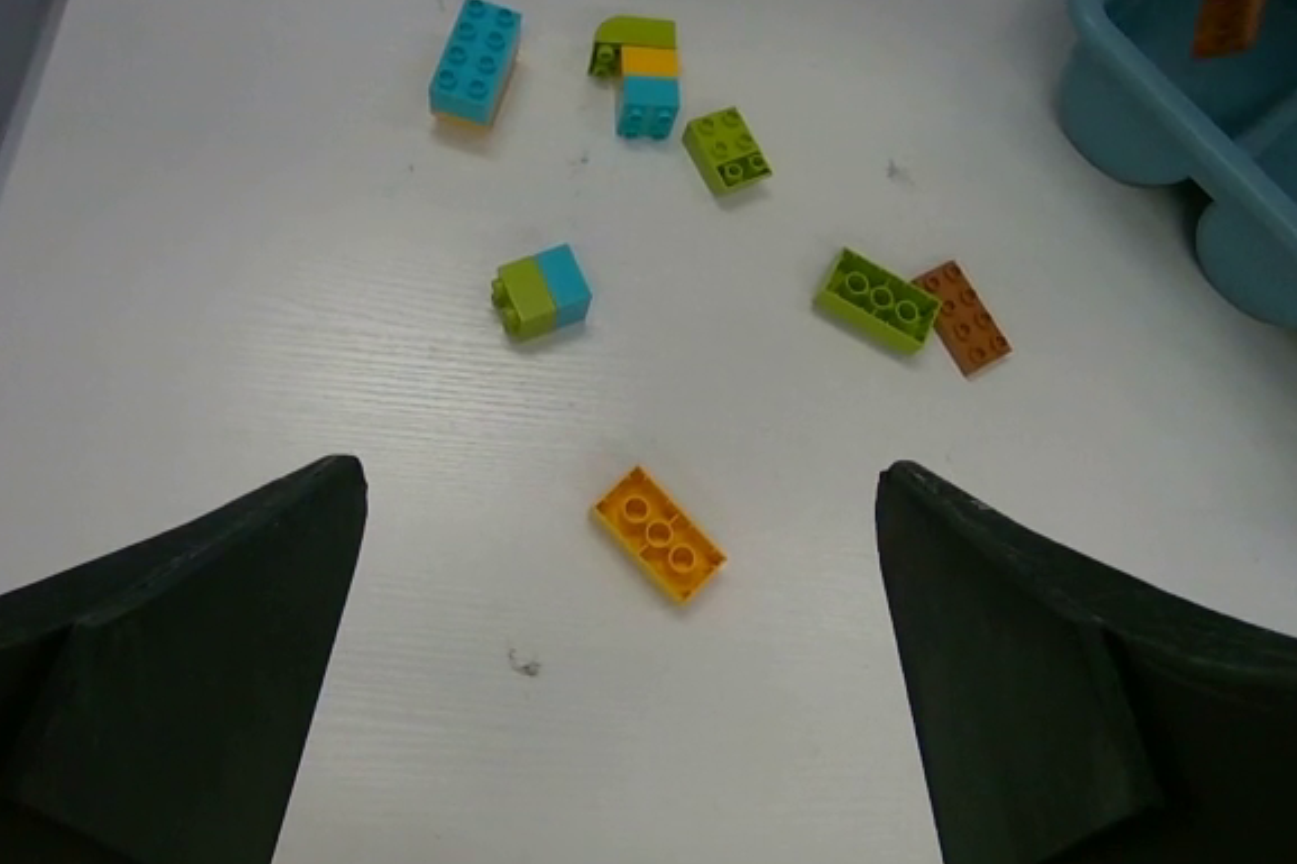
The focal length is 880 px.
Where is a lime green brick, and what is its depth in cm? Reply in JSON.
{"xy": [878, 297], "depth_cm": 48.5}
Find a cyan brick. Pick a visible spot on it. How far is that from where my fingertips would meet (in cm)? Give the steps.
Where the fingertips would meet: pixel (614, 478), depth ~ 14.9 cm
Cyan brick: pixel (479, 57), depth ~ 45.4 cm
Ahead = object depth - fingertip depth = 45.4 - 14.9 = 30.5 cm
Right of the fingertips ~ -8.1 cm
Down from the fingertips ~ -18.4 cm
Distance = sqrt(ahead**2 + right**2 + down**2) = sqrt(30.5**2 + (-8.1)**2 + (-18.4)**2) = 36.5 cm
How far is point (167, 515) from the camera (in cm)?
40.0
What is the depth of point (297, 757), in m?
0.123
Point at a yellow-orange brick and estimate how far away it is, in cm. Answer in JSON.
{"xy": [656, 535], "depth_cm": 42.5}
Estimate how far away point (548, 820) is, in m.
0.389
